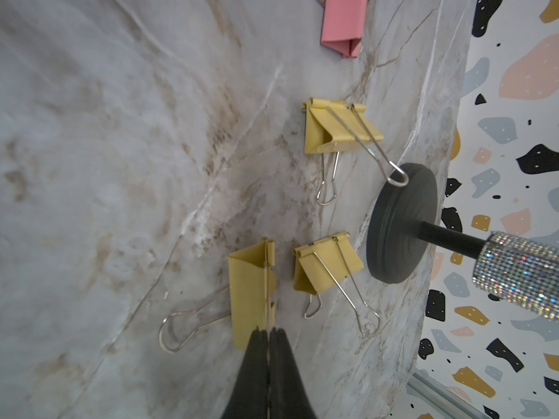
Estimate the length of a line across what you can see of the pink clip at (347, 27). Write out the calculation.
Actual size: about 2.1 cm
Opposite edges: (322, 26), (363, 29)
Apparent size = sqrt((363 - 322)^2 + (29 - 26)^2) = 41 px
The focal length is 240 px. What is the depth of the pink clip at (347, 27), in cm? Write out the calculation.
Distance = focal length * actual size / apparent size = 240 * 2.1 / 41 = 12.3 cm
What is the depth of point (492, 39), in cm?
27.5
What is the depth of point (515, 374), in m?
0.35
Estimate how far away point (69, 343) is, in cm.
8.3
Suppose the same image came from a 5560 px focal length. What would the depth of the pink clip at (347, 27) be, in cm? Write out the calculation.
Distance = focal length * actual size / apparent size = 5560 * 2.1 / 41 = 284.8 cm
